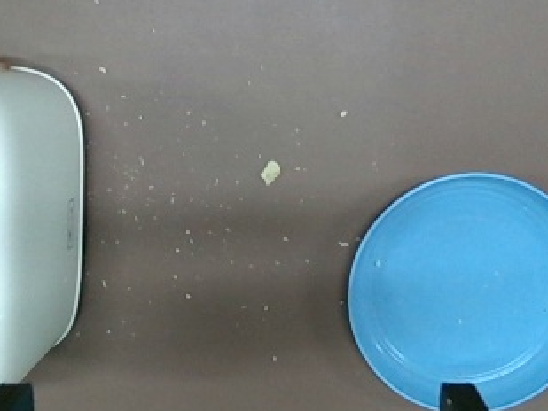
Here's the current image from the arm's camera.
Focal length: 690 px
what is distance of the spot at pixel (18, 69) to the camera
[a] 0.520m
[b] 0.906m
[a] 0.520m
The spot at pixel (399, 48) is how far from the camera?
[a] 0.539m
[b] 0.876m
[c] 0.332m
[a] 0.539m
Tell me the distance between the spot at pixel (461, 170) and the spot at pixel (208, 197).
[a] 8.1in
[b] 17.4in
[a] 8.1in
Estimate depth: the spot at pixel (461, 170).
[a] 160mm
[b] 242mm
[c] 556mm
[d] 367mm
[c] 556mm
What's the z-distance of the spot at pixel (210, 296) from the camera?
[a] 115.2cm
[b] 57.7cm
[b] 57.7cm
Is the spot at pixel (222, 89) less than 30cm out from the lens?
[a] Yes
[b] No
[b] No
